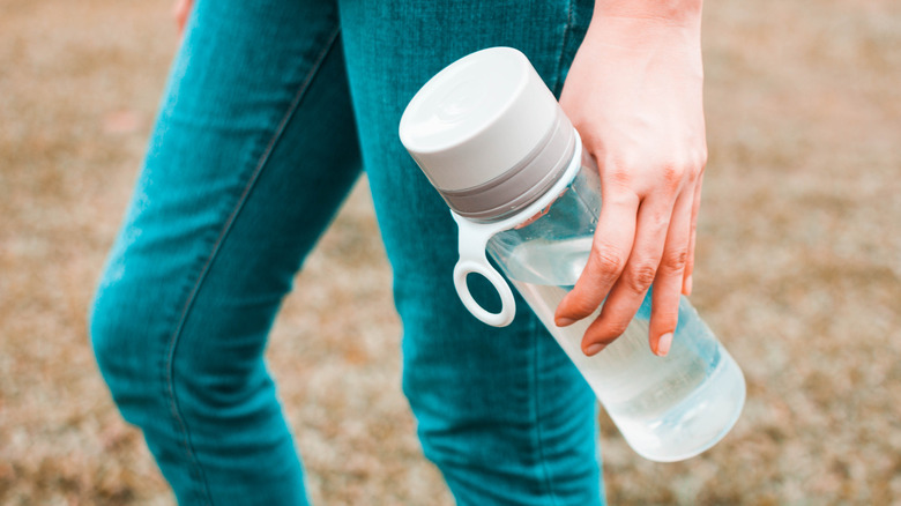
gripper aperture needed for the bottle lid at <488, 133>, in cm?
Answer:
7.0cm
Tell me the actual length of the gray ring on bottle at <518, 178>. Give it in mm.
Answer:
64mm
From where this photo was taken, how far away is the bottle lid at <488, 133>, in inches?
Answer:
19.7in
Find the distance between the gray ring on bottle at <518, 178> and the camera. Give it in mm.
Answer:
515mm
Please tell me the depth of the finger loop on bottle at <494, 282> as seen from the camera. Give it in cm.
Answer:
53.6cm
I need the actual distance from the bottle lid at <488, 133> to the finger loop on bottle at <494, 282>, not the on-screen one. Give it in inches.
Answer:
3.0in
